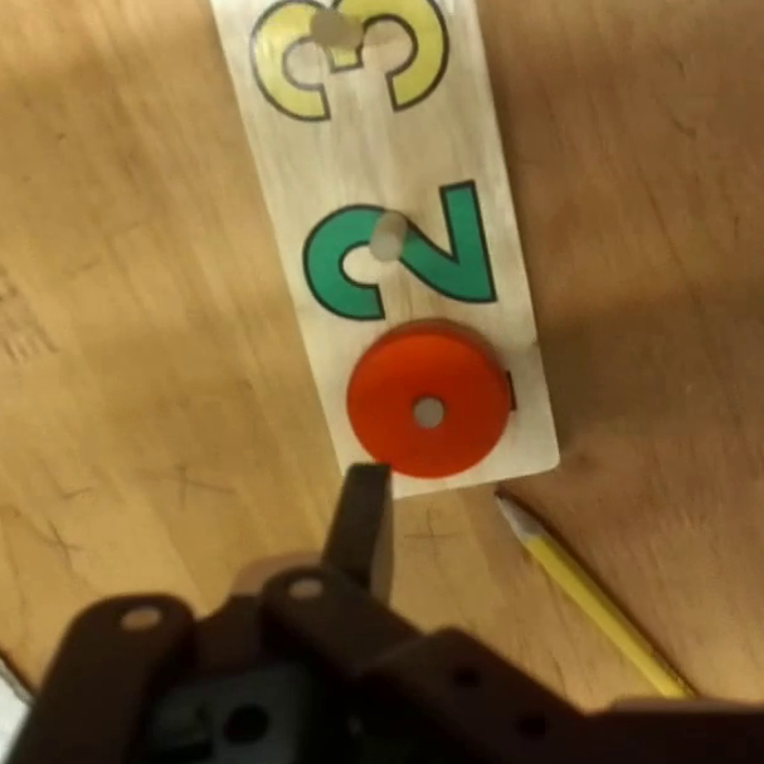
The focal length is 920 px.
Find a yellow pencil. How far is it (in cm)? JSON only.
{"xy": [597, 608], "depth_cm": 24.4}
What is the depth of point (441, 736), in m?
0.08
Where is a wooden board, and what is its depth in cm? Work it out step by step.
Position in the image: (363, 151)
Edges: (268, 210), (505, 166)
Span in the image = √((505 − 268)² + (210 − 166)²) = 241 px
True span ≈ 5.3 cm
Depth = focal length × true span / span in the image = 920 × 5.3 / 241 = 20.2 cm
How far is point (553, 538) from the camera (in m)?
0.24
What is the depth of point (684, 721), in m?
0.09
